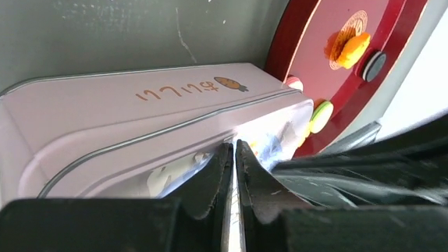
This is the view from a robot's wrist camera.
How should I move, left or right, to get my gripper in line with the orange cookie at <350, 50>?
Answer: Right.
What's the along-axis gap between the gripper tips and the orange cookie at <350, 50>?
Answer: 18.0 cm.
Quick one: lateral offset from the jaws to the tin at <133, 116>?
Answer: 4.3 cm to the left.
